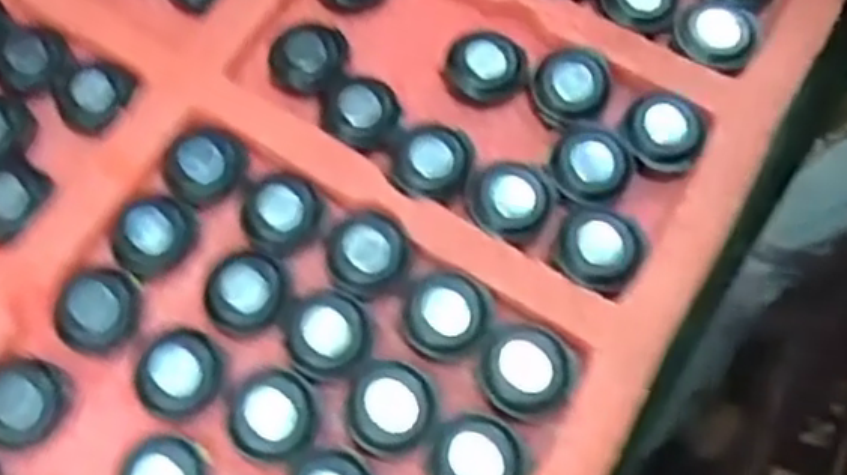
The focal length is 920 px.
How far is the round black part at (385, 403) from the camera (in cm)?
28.7
